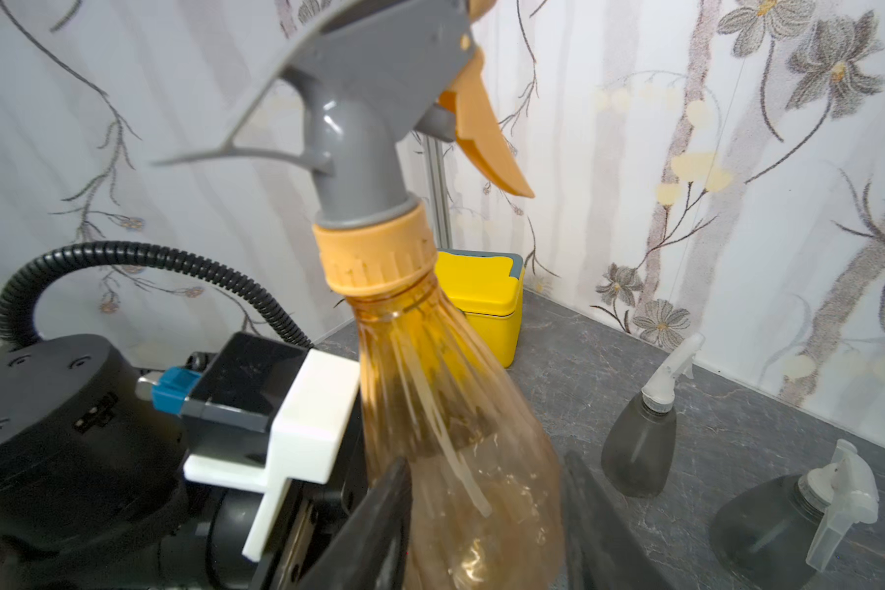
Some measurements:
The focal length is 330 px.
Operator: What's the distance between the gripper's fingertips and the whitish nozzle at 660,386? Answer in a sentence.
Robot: I estimate 34.4 centimetres.
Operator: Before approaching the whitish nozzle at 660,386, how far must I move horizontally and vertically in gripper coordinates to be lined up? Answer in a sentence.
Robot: It's 19.9 centimetres right and 16.9 centimetres down.
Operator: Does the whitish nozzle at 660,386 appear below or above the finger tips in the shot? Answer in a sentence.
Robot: In the shot, the whitish nozzle at 660,386 is above the finger tips.
